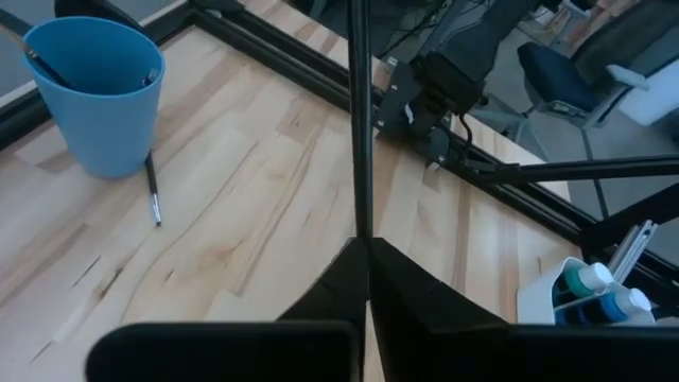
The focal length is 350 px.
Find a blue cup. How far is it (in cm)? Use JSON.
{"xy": [102, 56], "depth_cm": 28.4}
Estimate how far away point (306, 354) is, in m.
0.04
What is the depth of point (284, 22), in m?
0.59
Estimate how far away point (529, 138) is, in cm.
234.5
